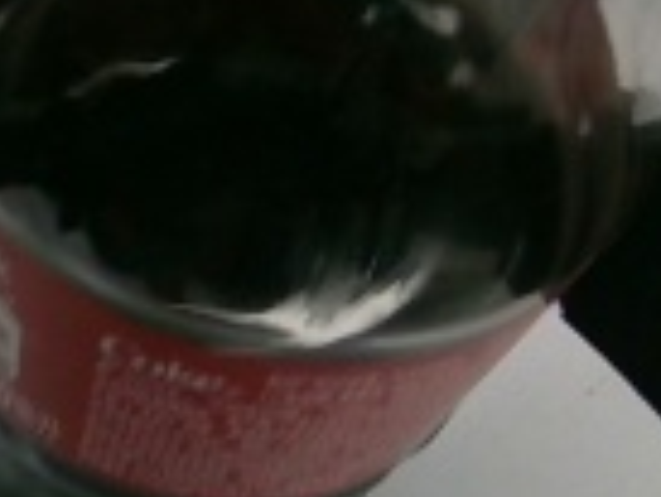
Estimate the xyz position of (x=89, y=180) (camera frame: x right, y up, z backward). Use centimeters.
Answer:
(-1.9, 0.5, -8.2)

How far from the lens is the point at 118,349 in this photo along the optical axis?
0.308 feet

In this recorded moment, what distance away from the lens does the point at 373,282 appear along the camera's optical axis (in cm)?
9.5

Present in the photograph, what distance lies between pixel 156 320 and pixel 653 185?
0.046 m

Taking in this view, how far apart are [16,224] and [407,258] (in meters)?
0.034

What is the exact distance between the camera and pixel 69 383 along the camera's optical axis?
0.100 meters

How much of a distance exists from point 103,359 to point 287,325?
0.058 feet

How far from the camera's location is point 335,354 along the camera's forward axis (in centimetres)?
9.4

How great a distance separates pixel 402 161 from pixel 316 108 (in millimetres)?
19

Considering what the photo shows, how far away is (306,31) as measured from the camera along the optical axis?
0.248 ft

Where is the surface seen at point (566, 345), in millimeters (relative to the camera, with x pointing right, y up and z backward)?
(40, -16, -201)

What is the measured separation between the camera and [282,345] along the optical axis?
9.2 cm

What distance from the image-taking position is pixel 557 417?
0.194 meters

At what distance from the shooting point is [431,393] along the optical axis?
110 mm

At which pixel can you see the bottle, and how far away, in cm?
[272, 151], 7.8 cm
